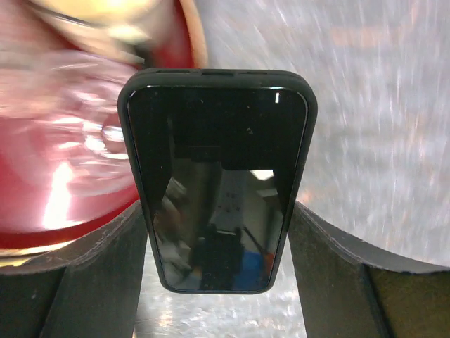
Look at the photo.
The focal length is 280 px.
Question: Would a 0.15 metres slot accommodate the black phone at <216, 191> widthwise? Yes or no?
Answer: yes

